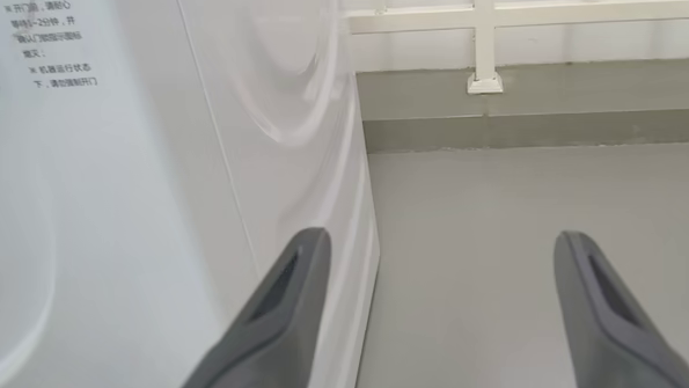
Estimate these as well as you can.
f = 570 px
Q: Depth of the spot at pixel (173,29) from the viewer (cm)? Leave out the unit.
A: 27
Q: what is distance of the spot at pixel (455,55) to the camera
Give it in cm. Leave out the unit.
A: 111
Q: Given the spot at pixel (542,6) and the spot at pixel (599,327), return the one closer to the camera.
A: spot at pixel (599,327)
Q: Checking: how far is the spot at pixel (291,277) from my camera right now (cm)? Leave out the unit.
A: 9
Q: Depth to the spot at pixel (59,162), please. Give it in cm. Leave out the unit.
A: 28
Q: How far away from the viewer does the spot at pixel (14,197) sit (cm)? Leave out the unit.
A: 32
